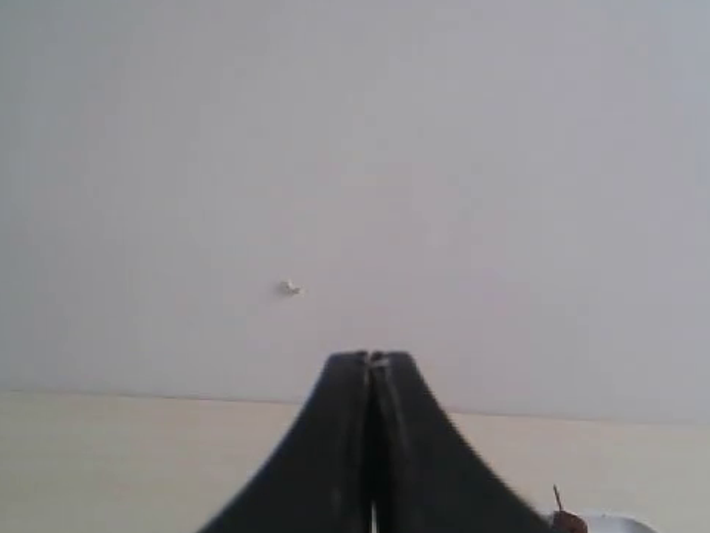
Prompt: Estimate the real-world distance between point (225, 95) and point (496, 403).
Response: Estimated: 0.45 metres.

Prompt: Tell me the distance from the viewpoint to point (539, 217).
Response: It's about 0.76 metres away.

Prompt: Estimate, in the real 3D scene, the distance from point (496, 30) to point (383, 219).
Response: Around 0.21 metres.

Prompt: How far back from the lens is point (383, 219)?
Response: That's 0.72 metres.

Prompt: What's the spatial distance between point (397, 3) and point (539, 217)?
Response: approx 0.27 metres

Prompt: point (363, 244) further than 1 metre from cam
Response: no

Prompt: Please report the distance between the lens and point (496, 30).
Response: It's roughly 0.68 metres from the lens.

Prompt: Estimate the distance from the camera to point (496, 403).
Response: Looks like 0.83 metres.

